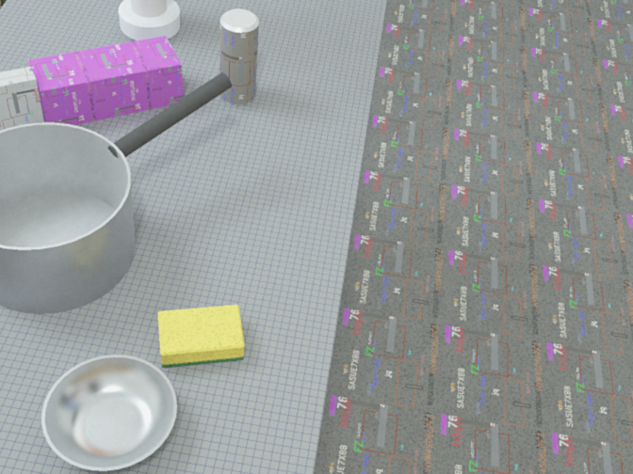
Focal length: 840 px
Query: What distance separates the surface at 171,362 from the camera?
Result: About 921 mm
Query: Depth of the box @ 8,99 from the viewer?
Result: About 1110 mm
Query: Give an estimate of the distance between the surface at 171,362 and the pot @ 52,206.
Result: About 287 mm
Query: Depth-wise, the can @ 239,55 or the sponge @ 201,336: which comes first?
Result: The sponge
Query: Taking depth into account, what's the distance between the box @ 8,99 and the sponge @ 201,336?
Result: About 441 mm
